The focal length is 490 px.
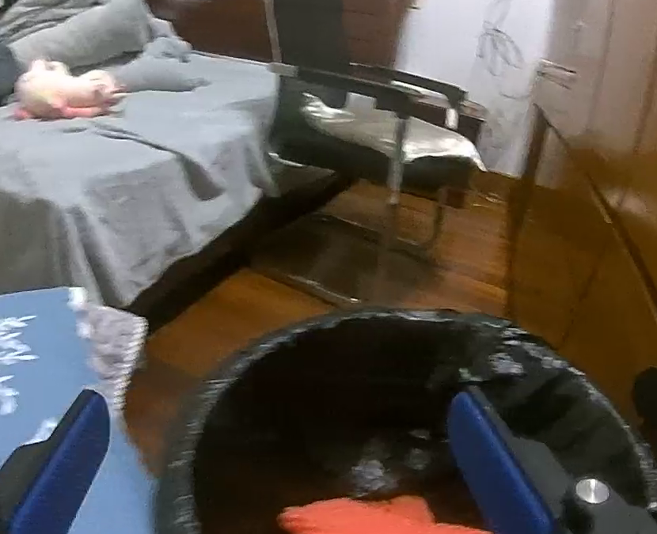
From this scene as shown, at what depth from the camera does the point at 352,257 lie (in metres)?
1.632

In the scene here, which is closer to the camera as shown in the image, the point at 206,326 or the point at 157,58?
the point at 206,326

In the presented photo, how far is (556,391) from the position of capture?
360 millimetres

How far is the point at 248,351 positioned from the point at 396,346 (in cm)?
13.3

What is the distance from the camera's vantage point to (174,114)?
1.209 m

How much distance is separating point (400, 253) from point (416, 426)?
1.351 m

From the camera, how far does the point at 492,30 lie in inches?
84.98

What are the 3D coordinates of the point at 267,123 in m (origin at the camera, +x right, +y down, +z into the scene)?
(-0.172, -0.418, 1.368)

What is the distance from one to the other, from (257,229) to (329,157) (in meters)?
0.347

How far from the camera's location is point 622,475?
0.284m

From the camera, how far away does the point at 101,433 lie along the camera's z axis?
0.339 feet

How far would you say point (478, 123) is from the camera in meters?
2.171

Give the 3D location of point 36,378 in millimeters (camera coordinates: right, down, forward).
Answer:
(-210, 83, 299)

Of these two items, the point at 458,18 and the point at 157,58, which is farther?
the point at 458,18

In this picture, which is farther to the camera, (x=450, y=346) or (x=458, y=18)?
(x=458, y=18)

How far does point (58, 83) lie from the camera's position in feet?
3.404

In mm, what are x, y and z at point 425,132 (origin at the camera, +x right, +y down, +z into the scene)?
(280, -378, 1324)

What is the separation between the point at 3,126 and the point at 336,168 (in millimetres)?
884

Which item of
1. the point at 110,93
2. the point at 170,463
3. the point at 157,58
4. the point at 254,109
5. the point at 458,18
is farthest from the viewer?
the point at 458,18

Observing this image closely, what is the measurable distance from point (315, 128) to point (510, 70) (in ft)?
4.746

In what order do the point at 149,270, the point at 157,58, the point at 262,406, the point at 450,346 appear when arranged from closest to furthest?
the point at 262,406 < the point at 450,346 < the point at 149,270 < the point at 157,58

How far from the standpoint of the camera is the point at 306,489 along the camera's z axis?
375 mm

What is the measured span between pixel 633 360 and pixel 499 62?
7.152 feet
